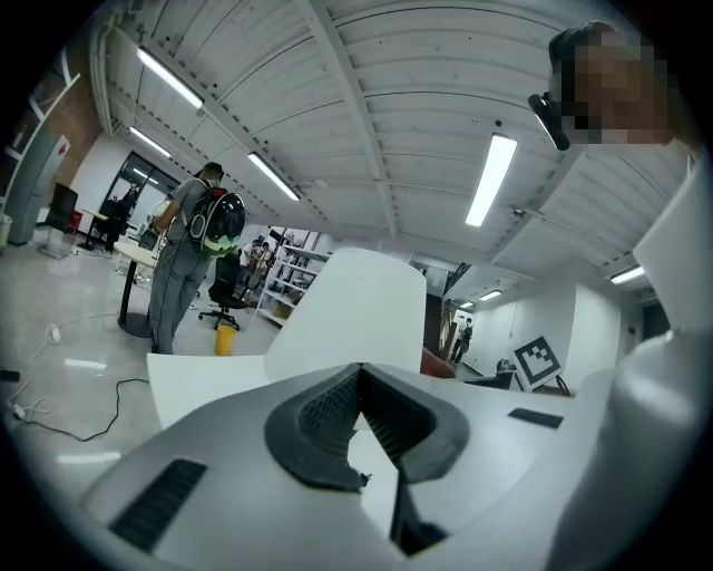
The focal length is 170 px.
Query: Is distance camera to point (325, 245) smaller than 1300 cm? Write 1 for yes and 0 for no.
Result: 1
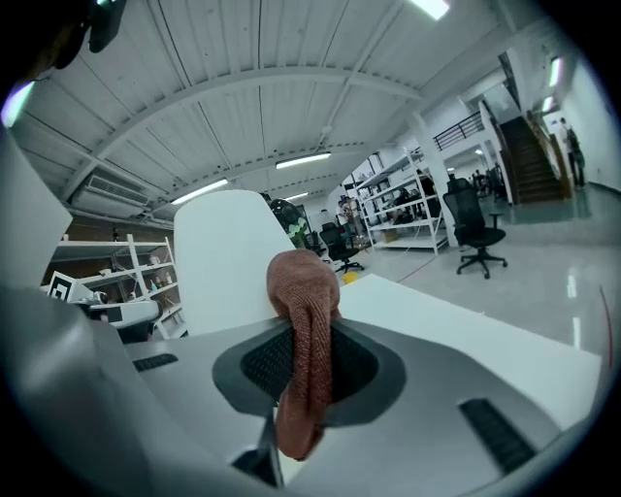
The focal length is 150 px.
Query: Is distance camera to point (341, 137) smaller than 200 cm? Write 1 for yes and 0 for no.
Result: 0
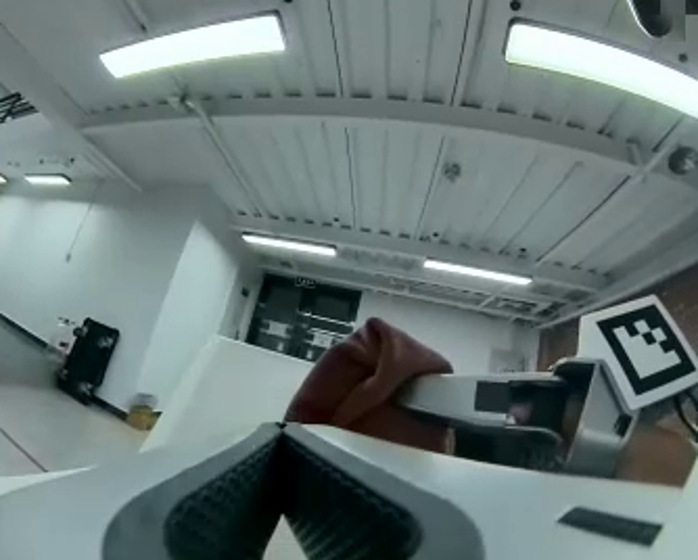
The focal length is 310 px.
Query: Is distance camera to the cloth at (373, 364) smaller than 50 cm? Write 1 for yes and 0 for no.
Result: 1
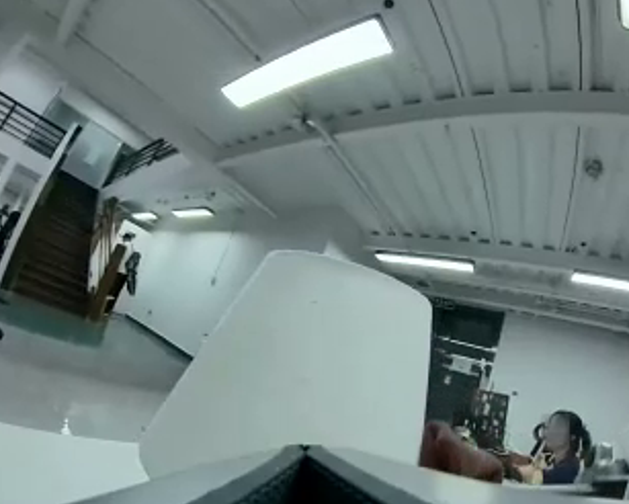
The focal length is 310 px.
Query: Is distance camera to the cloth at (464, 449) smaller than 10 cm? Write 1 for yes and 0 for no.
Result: 0
